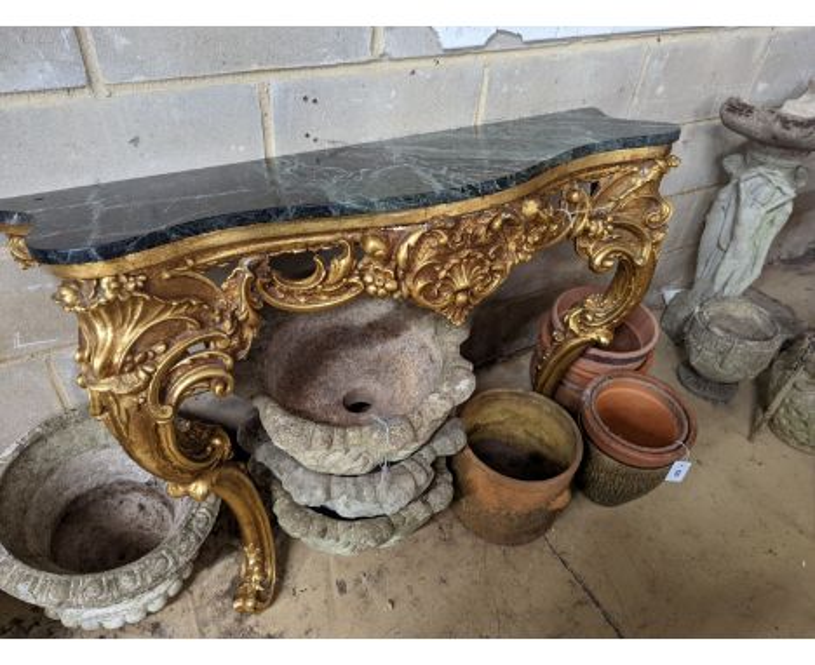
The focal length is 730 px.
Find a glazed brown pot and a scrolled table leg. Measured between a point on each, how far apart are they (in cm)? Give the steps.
Glazed brown pot: pixel (514, 465), depth ≈ 200.6 cm
Scrolled table leg: pixel (161, 376), depth ≈ 125.0 cm
Gap in the image plane ≈ 77.2 cm
Depth gap = 200.6 - 125.0 = 75.6 cm
Total distance = √(gap in the image plane² + depth gap²) = √(77.2² + 75.6²) = 108.1 cm
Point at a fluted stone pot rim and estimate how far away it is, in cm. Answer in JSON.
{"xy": [380, 430], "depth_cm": 146.7}
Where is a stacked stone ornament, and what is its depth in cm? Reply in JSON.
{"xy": [357, 422], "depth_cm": 179.9}
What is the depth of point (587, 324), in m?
1.948
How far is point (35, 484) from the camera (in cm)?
167.7
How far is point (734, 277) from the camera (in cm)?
242.3
